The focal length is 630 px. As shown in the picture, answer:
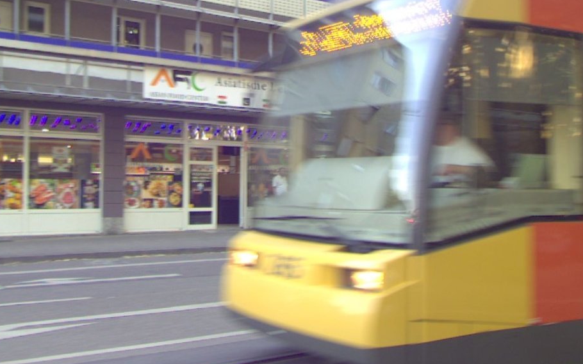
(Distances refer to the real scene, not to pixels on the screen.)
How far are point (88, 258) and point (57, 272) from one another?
1.73 meters

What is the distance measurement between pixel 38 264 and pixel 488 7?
10.2 metres

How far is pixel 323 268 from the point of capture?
4.64 metres

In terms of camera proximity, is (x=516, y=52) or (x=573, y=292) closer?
(x=573, y=292)

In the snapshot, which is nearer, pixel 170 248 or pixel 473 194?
pixel 473 194

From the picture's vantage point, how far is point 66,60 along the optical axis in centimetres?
1447

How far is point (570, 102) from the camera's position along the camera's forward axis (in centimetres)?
491

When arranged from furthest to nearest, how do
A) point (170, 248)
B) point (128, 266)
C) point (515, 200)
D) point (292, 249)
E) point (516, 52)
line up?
1. point (170, 248)
2. point (128, 266)
3. point (516, 52)
4. point (292, 249)
5. point (515, 200)

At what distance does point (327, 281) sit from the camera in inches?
181

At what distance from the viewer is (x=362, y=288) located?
4.52 m

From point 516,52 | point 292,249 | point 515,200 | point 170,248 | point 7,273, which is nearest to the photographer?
point 515,200

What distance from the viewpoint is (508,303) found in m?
4.49

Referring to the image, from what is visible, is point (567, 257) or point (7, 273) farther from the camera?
point (7, 273)

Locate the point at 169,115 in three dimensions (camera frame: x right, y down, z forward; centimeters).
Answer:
(-328, -173, 1666)

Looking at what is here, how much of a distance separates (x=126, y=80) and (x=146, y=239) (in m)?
3.99

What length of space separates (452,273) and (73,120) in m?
14.3

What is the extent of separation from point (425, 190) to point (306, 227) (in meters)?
1.02

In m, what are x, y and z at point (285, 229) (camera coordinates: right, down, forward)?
(-0.07, 0.39, 5.45)

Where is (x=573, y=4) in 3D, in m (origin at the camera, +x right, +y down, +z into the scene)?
(1.95, -1.21, 4.87)

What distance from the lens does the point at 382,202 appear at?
470cm

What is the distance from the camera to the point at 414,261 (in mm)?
4297

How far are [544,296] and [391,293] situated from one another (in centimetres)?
108

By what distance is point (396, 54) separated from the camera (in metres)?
4.89
